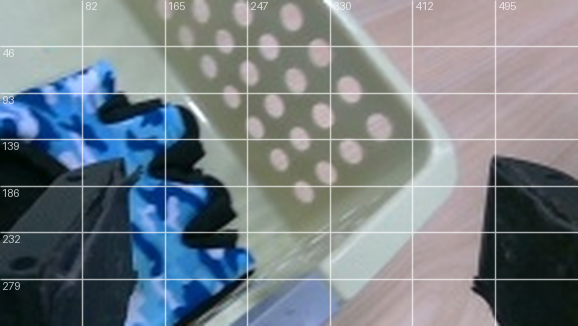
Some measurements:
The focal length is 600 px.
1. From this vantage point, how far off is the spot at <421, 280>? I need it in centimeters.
around 25.9 centimetres
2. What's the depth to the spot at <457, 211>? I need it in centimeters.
around 28.9 centimetres
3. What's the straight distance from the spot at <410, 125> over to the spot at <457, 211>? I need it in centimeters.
around 12.3 centimetres
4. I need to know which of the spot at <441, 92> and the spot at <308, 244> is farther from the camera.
the spot at <441, 92>
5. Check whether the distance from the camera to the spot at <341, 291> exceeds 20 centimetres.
no
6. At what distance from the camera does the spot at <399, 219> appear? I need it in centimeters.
around 15.6 centimetres
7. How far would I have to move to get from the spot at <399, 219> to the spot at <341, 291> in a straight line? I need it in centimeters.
around 2.8 centimetres
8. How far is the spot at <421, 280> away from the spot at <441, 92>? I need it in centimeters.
around 11.2 centimetres
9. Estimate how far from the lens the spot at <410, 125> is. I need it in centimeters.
around 17.8 centimetres
